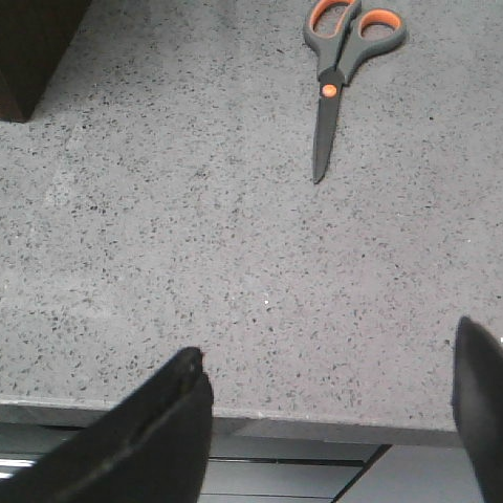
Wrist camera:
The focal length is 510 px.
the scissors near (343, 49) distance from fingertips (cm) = 33.3
